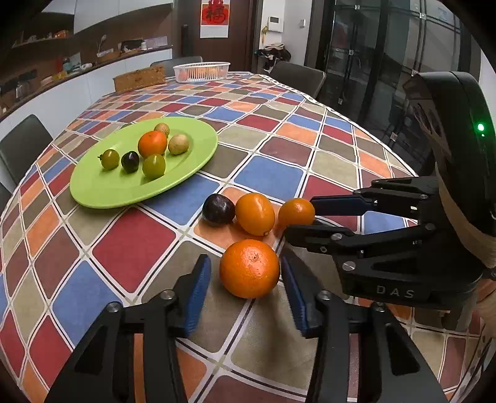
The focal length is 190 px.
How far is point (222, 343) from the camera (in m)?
0.102
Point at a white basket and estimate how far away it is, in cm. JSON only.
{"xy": [192, 72], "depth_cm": 63.3}
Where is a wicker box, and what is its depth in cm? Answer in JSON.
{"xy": [150, 76], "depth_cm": 63.5}
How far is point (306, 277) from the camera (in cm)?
9.2
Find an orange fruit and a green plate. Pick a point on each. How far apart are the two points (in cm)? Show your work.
Orange fruit: pixel (248, 267), depth ≈ 10.8 cm
Green plate: pixel (95, 188), depth ≈ 17.6 cm
Gap in the image plane ≈ 19.2 cm
Depth gap = 17.6 - 10.8 = 6.8 cm
Total distance = sqrt(gap in the image plane^2 + depth gap^2) = sqrt(19.2^2 + 6.8^2) = 20.4 cm
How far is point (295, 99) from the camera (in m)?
0.500
